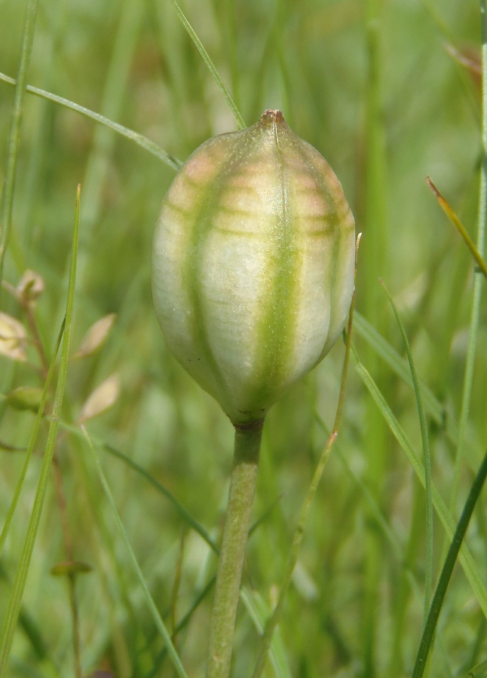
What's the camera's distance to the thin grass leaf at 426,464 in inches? 4.3 inches from the camera.
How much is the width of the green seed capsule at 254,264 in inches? Something like 0.5 inches.
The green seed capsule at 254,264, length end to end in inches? It's 0.9 inches long.
